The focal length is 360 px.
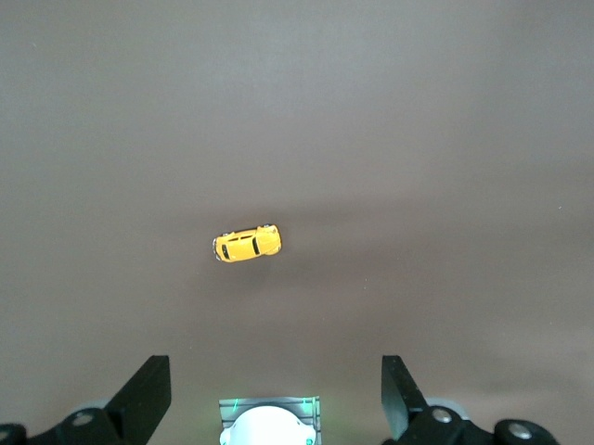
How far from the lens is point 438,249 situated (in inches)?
24.18

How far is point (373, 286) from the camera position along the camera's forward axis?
0.63m

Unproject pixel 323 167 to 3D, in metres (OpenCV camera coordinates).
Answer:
(0.037, -0.094, 0.571)

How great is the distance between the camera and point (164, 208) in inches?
23.11

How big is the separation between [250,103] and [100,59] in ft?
0.74

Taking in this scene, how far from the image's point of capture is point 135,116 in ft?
1.79

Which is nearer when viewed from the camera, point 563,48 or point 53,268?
point 563,48

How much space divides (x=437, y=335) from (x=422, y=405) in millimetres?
608

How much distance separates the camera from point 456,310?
2.129 feet

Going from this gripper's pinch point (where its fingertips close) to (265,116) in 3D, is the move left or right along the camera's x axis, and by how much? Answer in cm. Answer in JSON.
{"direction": "left", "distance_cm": 4.1}

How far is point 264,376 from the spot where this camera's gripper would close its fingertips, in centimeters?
57.2

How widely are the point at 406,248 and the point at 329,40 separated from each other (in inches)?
13.81

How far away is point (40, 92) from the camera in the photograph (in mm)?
532

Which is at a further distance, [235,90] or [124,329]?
[124,329]

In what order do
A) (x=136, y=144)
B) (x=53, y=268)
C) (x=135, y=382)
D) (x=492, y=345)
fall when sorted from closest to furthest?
(x=135, y=382) < (x=136, y=144) < (x=53, y=268) < (x=492, y=345)

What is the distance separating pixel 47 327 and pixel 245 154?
485 millimetres

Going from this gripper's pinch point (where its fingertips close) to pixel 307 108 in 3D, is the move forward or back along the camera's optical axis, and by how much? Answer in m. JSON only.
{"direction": "forward", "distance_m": 0.379}

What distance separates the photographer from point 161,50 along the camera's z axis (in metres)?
0.52

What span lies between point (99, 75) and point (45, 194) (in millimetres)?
213

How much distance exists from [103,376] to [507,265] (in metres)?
0.77

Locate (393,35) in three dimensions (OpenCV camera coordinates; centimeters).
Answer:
(13.4, -27.6, 51.5)

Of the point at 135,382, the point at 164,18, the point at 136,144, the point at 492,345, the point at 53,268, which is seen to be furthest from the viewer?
the point at 492,345

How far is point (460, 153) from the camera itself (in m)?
0.57

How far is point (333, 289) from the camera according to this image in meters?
0.63

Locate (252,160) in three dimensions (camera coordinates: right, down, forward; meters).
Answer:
(-0.074, -0.104, 0.567)

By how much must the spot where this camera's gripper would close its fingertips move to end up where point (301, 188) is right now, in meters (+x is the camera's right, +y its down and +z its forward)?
(0.012, -0.123, 0.416)
